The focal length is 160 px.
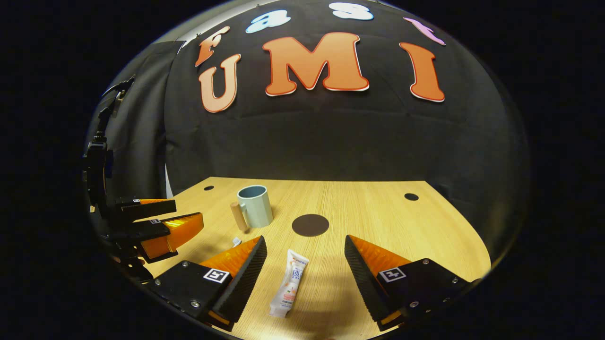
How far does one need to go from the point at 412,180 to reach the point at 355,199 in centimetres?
29.7

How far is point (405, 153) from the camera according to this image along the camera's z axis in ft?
1.512

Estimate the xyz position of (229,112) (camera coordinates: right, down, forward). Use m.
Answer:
(-0.330, -0.313, 0.560)

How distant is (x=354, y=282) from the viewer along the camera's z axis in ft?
0.580

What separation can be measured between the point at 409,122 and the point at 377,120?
123 millimetres

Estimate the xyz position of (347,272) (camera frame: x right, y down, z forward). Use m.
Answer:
(0.075, 0.191, 0.201)

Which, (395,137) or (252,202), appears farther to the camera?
(395,137)

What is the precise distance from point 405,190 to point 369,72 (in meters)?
0.475

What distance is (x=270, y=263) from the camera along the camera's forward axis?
23.7 centimetres

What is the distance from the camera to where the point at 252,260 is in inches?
3.89

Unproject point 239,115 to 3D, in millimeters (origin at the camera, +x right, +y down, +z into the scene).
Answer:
(-272, -281, 558)

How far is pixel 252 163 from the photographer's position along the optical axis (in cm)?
66.2

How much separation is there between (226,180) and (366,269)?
77.2 centimetres

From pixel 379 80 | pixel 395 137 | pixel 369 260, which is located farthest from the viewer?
pixel 395 137

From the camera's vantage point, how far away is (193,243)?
0.894ft

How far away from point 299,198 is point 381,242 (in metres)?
0.294

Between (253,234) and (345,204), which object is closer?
(253,234)

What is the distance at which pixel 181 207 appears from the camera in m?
0.447

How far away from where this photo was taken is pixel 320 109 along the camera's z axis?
47.1cm

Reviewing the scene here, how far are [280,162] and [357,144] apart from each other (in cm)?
31.4

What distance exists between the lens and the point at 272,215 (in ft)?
1.244

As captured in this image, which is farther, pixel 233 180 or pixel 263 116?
pixel 233 180

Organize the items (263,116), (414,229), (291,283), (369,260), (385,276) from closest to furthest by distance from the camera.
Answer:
(385,276), (369,260), (291,283), (414,229), (263,116)
